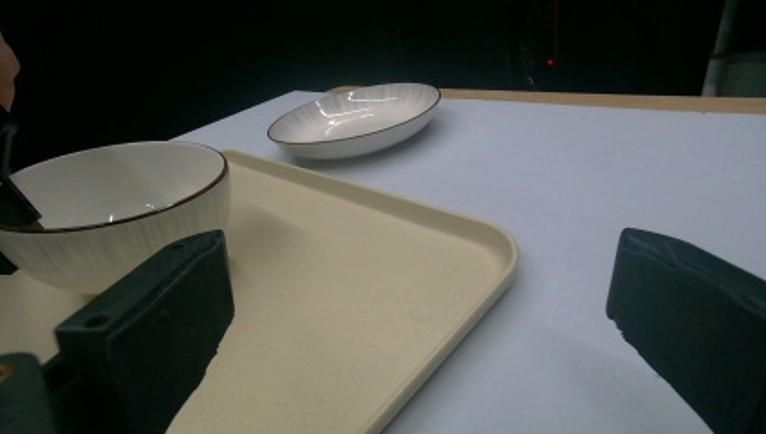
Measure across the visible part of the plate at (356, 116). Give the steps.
True size ≈ 16.5 cm
Edge pixels: (268, 136), (434, 109)
Size in the image = √((434 − 268)² + (136 − 109)²) = 168 px
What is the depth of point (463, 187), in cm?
28.2
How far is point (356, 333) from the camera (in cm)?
18.2
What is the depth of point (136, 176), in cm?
27.7
